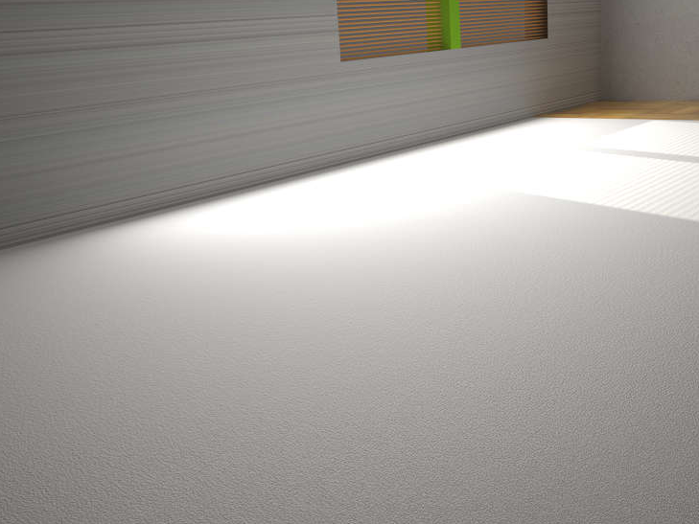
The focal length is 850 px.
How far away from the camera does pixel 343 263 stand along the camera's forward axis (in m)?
3.24

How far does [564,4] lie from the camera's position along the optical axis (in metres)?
7.57

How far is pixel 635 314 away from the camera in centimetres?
251

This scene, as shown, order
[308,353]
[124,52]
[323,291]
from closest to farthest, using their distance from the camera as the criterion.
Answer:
[308,353] → [323,291] → [124,52]

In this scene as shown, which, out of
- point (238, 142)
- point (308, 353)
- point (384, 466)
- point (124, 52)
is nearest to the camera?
point (384, 466)

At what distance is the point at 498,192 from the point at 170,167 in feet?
5.68

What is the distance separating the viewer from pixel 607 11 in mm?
8093

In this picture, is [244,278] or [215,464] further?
[244,278]

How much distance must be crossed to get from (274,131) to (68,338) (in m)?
2.65

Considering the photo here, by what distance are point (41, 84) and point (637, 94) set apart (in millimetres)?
6033

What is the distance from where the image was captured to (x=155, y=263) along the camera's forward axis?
135 inches

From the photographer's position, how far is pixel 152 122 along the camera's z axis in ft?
14.3

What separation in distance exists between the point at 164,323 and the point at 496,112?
15.7ft

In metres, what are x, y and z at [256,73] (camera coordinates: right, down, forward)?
(-0.54, -1.10, 4.86)

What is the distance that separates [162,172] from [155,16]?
810 mm

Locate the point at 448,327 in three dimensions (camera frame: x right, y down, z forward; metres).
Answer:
(0.29, 0.19, 2.51)

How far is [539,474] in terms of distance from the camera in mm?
1691

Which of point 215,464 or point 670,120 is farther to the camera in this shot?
point 670,120

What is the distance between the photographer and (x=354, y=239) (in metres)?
3.60

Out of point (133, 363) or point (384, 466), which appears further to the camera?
point (133, 363)

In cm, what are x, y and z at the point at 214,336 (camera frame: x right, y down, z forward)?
(-41, 22, 256)

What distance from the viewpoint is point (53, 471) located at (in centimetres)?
183

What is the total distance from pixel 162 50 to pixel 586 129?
3433mm
